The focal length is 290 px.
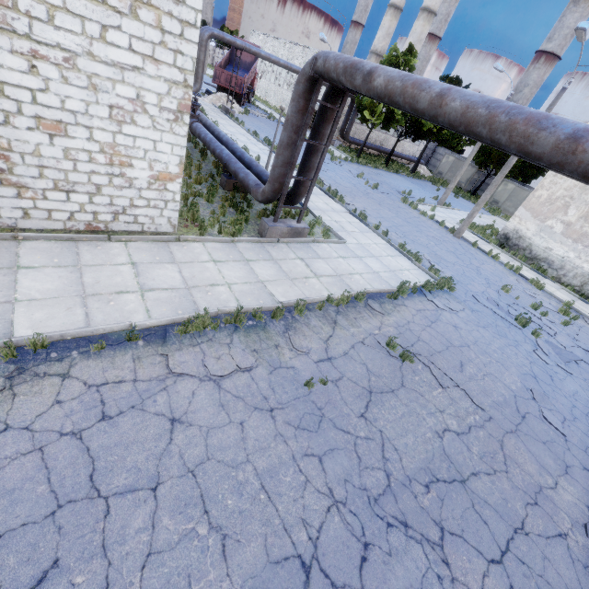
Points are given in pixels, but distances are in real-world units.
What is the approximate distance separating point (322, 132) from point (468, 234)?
17142 millimetres

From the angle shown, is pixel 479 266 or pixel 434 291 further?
pixel 479 266

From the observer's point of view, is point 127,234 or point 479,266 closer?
point 127,234

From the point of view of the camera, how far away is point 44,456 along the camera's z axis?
366cm

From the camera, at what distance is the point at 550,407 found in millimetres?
8078

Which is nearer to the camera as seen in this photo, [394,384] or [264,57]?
[394,384]

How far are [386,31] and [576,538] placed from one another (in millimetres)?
65569

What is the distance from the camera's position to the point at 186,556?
11.1 ft

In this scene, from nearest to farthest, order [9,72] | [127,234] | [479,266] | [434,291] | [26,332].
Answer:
[26,332] → [9,72] → [127,234] → [434,291] → [479,266]

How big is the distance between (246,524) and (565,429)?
8.45 metres

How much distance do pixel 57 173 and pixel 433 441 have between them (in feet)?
31.5

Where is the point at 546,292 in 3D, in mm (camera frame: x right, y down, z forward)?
(14116, -129, 16516)

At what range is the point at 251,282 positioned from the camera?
26.1 feet

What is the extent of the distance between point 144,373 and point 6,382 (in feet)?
5.66

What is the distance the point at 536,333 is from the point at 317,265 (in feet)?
29.2

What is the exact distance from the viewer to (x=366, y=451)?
17.0 ft

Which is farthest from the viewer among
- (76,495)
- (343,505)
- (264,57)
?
(264,57)

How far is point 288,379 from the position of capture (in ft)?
19.2

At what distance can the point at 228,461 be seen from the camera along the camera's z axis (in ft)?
14.2

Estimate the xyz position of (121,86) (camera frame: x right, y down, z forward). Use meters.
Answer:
(-3.48, -4.21, 5.94)

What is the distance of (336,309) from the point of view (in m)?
8.29

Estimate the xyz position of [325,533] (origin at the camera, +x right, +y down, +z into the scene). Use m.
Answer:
(0.42, 3.26, 4.02)

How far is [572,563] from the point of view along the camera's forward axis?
4.86 meters
